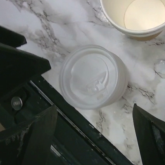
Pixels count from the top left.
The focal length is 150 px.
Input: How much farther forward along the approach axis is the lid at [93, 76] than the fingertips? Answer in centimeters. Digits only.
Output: 8.3
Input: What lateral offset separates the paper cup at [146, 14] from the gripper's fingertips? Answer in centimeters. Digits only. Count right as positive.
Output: 7.9
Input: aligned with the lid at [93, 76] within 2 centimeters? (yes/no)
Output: No
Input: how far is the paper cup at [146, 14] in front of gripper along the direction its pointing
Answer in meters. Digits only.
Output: 0.164
